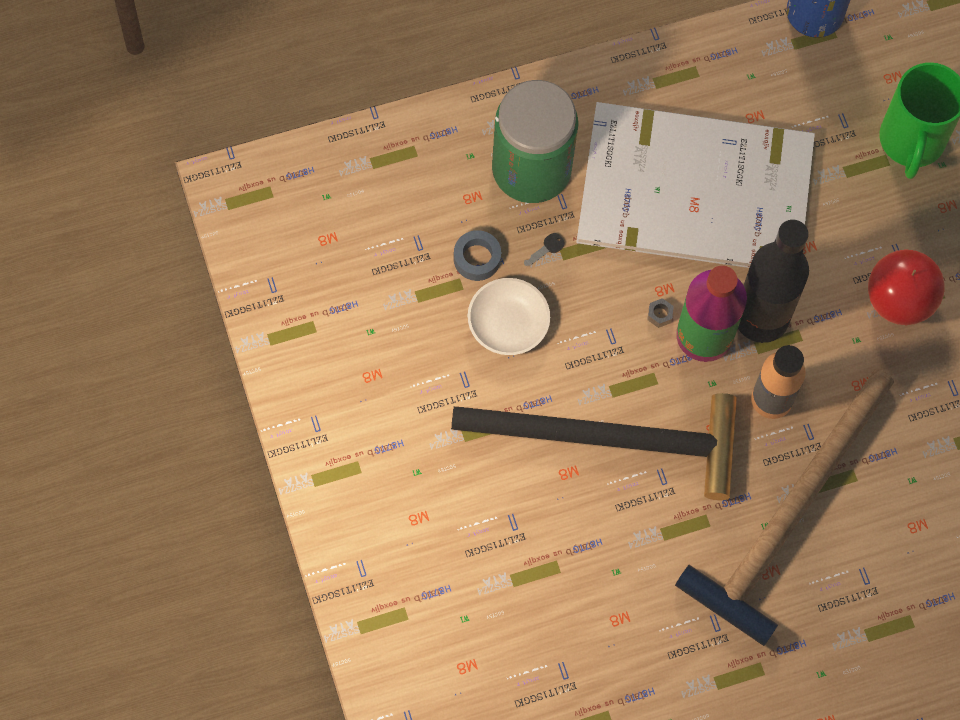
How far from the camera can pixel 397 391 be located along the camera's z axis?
2.55 metres

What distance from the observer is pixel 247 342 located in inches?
100.92

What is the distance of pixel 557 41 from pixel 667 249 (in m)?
1.20

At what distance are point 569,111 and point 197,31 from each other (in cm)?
134.9

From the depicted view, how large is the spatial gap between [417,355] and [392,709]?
383 millimetres

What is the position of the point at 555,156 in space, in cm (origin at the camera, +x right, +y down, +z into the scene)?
(7.9, -21.4, 251.6)

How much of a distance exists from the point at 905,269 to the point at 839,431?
18.6 cm

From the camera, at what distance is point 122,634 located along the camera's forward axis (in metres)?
3.40

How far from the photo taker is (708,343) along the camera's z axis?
2516 millimetres

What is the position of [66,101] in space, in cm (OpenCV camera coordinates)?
(-63.5, -39.7, 367.9)

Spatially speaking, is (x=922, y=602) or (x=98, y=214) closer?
(x=922, y=602)

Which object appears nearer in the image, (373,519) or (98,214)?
(373,519)

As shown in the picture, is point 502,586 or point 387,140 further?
point 387,140

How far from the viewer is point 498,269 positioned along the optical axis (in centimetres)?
259.9

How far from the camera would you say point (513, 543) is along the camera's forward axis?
8.185 ft

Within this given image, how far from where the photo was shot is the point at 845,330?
2585 mm

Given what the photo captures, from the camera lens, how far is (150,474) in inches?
136.97
